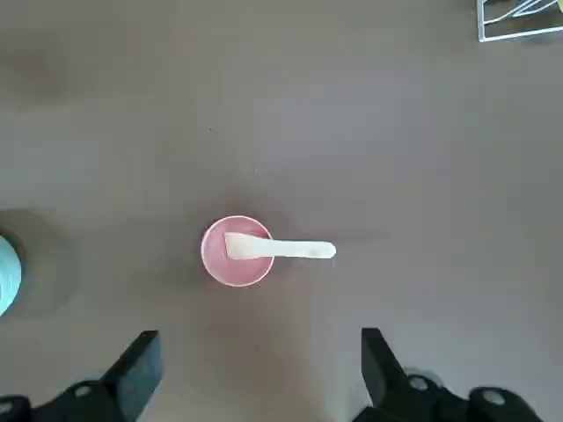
Give me the depth of the pink bowl located at 230,272. 581 mm.
left or right of the jaws: the pink bowl located at 230,272 Left.
